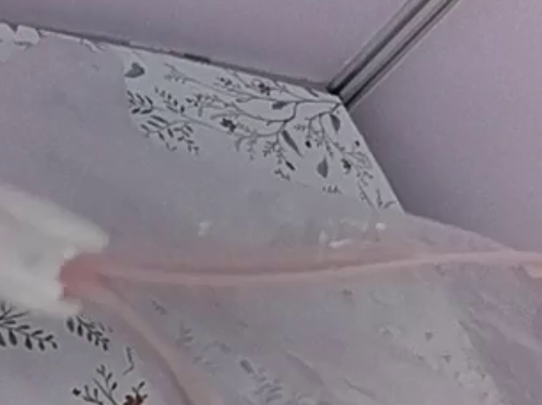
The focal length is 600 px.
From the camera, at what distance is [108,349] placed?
12.27 inches

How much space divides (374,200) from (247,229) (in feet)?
0.630

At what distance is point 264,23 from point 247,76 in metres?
0.057

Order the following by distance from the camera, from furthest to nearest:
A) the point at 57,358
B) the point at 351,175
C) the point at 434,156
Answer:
the point at 434,156, the point at 351,175, the point at 57,358

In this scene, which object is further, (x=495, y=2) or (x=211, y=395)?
(x=495, y=2)

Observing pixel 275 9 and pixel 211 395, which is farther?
pixel 275 9

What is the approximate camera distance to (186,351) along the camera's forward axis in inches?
13.32

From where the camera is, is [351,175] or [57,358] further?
[351,175]

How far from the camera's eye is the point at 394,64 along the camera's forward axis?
68.7cm

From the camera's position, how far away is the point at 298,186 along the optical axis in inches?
20.26

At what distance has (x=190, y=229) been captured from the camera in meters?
0.401

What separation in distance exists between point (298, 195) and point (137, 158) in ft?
0.497

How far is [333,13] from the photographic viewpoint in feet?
1.996

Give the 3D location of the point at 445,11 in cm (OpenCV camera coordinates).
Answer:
(19.6, -21.4, 63.7)

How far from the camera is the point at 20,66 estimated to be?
0.396m

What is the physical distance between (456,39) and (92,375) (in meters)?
0.526

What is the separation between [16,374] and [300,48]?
473mm

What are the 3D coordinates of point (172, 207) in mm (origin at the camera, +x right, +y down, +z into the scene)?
(-66, 3, 403)

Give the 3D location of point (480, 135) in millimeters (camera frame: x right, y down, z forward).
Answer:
(223, -72, 614)

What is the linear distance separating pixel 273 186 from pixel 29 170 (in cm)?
20.8

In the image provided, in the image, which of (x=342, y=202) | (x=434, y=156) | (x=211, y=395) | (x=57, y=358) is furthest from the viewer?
(x=434, y=156)

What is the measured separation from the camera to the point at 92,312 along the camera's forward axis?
320 mm

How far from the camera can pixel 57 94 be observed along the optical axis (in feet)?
1.320
